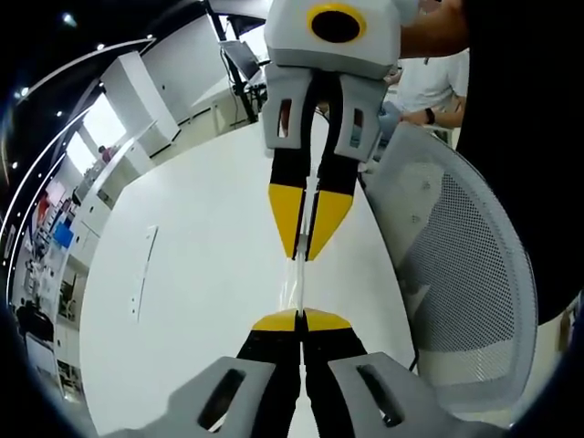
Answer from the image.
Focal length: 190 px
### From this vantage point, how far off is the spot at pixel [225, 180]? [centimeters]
51.2 centimeters.

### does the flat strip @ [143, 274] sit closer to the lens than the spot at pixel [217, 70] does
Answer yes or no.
yes

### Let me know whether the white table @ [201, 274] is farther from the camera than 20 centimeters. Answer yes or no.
yes

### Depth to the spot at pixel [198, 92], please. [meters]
It's roughly 3.259 meters from the lens.

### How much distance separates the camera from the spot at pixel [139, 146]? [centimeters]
Approximately 207.8 centimeters.

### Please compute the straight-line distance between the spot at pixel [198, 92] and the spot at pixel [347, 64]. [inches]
My estimate is 187.8 inches.

